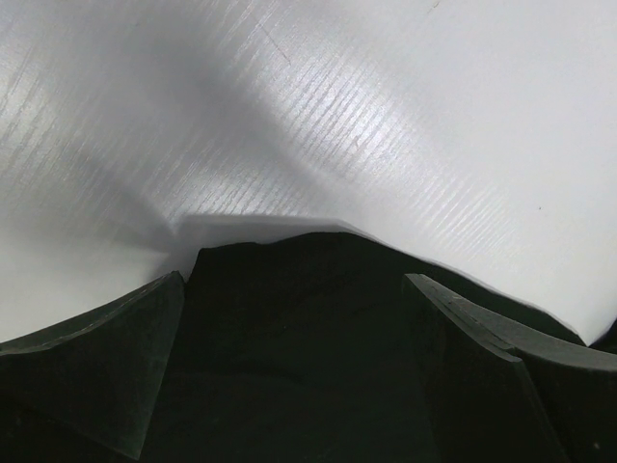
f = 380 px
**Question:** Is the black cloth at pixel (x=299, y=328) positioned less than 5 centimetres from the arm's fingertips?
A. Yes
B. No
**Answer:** B. No

